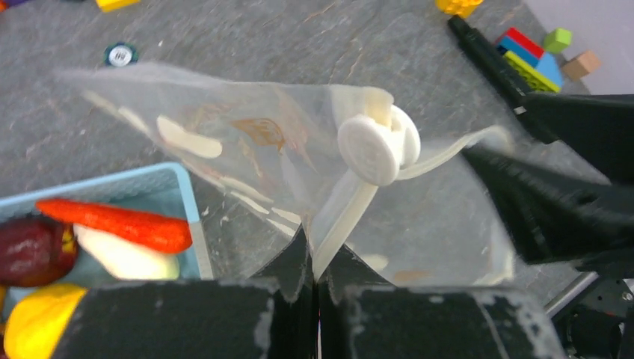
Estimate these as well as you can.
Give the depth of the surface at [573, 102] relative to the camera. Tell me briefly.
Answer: The surface at [573, 102] appears at a camera distance of 196 millimetres.
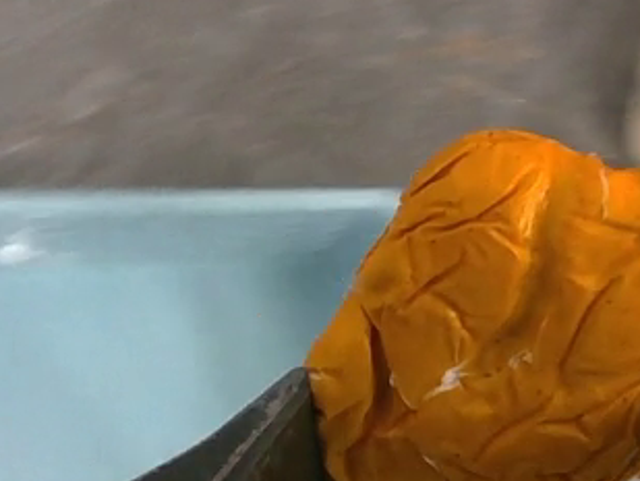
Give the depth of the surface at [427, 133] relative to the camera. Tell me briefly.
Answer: The surface at [427, 133] appears at a camera distance of 378 millimetres.
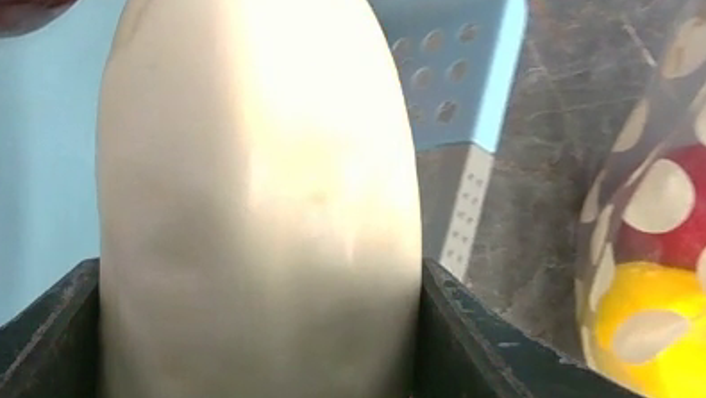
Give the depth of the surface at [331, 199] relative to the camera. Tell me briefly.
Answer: The surface at [331, 199] appears at a camera distance of 106 millimetres.
